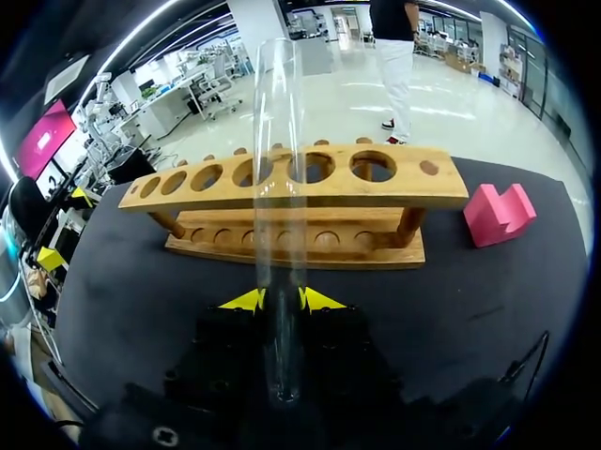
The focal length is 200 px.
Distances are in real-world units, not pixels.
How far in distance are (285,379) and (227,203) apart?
3.82 inches

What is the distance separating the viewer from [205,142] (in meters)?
2.11

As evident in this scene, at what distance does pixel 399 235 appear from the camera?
0.12 metres

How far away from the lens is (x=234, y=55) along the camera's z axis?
3.60m

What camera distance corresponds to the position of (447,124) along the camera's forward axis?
4.508 ft

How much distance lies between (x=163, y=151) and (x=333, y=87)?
260.8 centimetres

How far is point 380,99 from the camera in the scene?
1.83 m

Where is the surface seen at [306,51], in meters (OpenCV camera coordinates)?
(0.307, -2.827, 2.452)

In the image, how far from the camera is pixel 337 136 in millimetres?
1539

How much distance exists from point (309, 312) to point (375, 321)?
2.68 inches

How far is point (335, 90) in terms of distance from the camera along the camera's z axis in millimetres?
2185

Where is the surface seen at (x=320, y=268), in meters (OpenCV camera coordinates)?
(0.024, 0.038, 0.145)

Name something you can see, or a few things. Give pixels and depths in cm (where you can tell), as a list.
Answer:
- tube [279,179]: 8.1 cm
- pink block [498,214]

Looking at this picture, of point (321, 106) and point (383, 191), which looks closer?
point (383, 191)

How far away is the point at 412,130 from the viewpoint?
140.3 centimetres

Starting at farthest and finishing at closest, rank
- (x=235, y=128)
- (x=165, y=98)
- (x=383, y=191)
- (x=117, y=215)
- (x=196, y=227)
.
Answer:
1. (x=165, y=98)
2. (x=235, y=128)
3. (x=117, y=215)
4. (x=196, y=227)
5. (x=383, y=191)

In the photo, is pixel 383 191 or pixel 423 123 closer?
pixel 383 191

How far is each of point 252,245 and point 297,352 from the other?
0.316 feet
